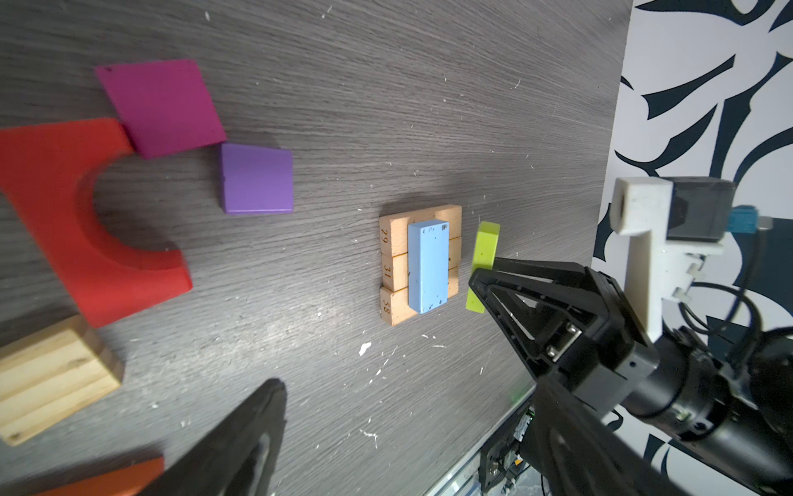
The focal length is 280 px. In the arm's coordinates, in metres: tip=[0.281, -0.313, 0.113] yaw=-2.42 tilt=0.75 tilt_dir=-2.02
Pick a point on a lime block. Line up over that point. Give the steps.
Lime block: pixel (484, 253)
Where the gripper would land: (296, 301)
Gap right in the image ≈ 0.116 m
Gap up in the image ≈ 0.019 m
Image right, in the arm's axes = (cos(yaw), sin(yaw)) = (cos(-2.42), sin(-2.42)) = (-0.751, -0.661)
Image up, in the arm's axes = (-sin(yaw), cos(yaw)) = (0.661, -0.751)
Move = gap right × image right + gap up × image up = 0.116 × (-0.751, -0.661) + 0.019 × (0.661, -0.751) = (-0.075, -0.091) m
Target = tip + move = (0.281, -0.313) + (-0.075, -0.091) = (0.206, -0.404) m
Distance to move = √((-0.075)² + (-0.091)²) = 0.118 m
Lined up to begin with (within 0.02 m)? 0.118 ≥ 0.02, so no
